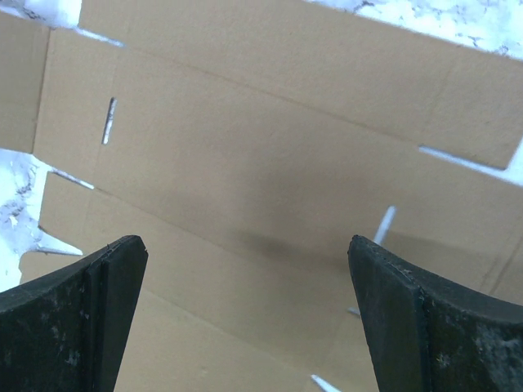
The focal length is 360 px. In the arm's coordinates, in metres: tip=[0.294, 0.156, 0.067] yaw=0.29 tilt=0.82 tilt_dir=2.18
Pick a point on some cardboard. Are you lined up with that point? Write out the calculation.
Cardboard: at (283, 98)
Where the gripper would land, going straight down: (279, 222)
Offset right in the image ≈ 0.003 m
Offset up in the image ≈ 0.067 m
Image right, in the arm's axes = (cos(yaw), sin(yaw)) = (cos(0.29), sin(0.29)) = (0.958, 0.286)
Image up, in the arm's axes = (-sin(yaw), cos(yaw)) = (-0.286, 0.958)
Move = offset right × image right + offset up × image up = 0.003 × (0.958, 0.286) + 0.067 × (-0.286, 0.958) = (-0.016, 0.065) m
New position = tip + move = (0.294, 0.156) + (-0.016, 0.065) = (0.278, 0.221) m
Distance to move = √((-0.016)² + 0.065²) = 0.067 m
Lined up (within 0.02 m)? 0.067 ≥ 0.02, so no
